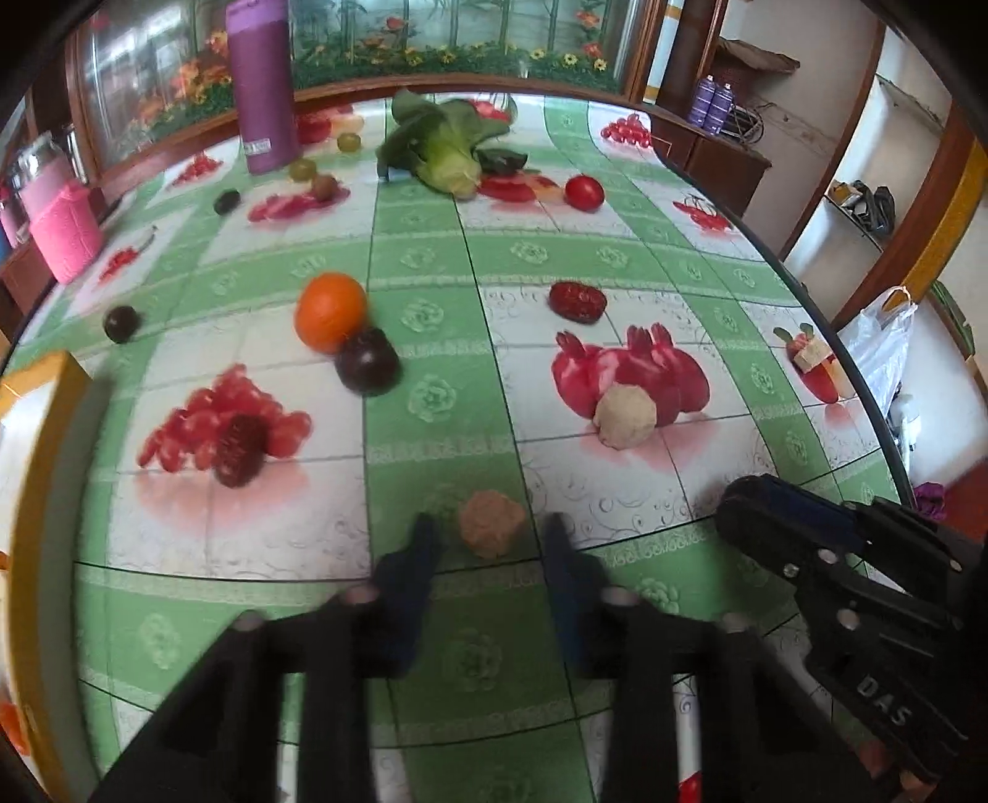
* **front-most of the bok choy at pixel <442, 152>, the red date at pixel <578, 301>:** the red date
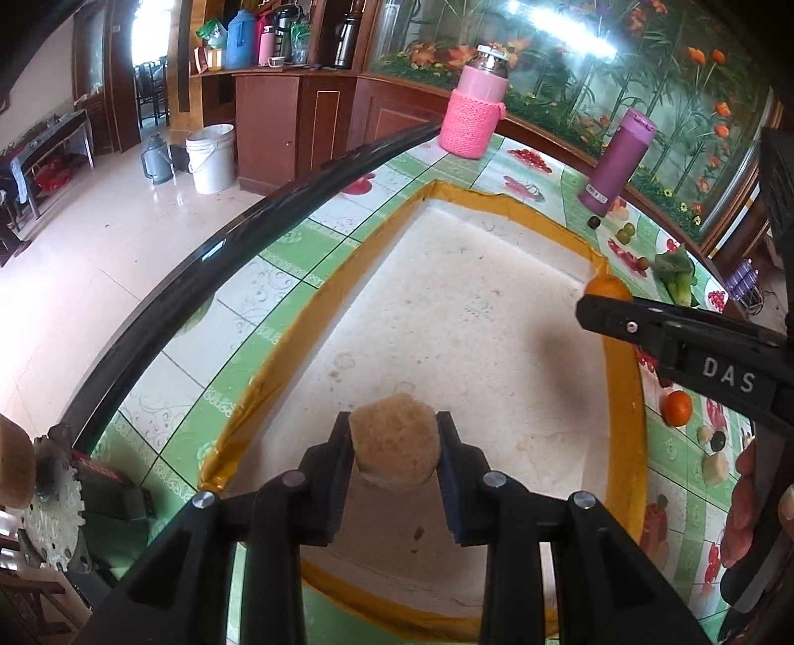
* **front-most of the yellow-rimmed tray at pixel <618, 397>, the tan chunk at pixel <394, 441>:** the tan chunk
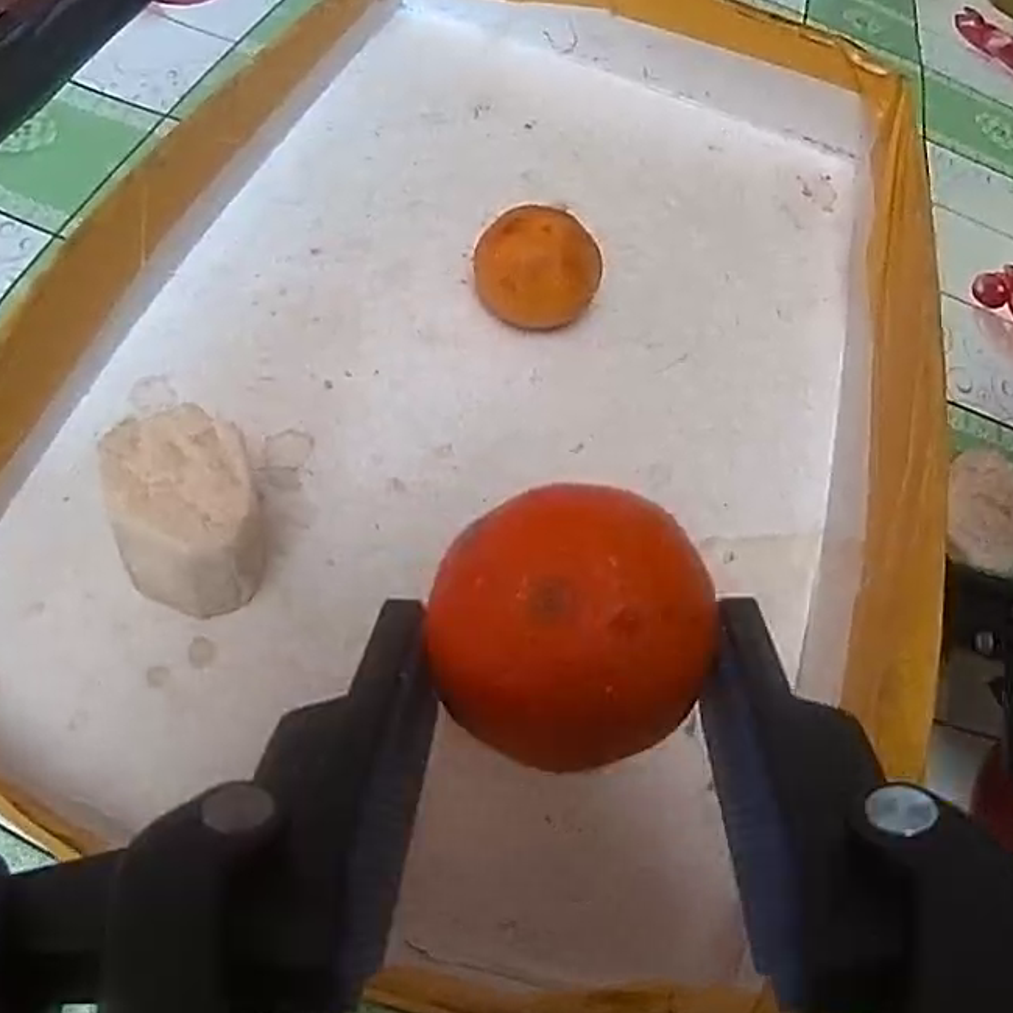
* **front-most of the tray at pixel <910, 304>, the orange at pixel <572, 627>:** the orange
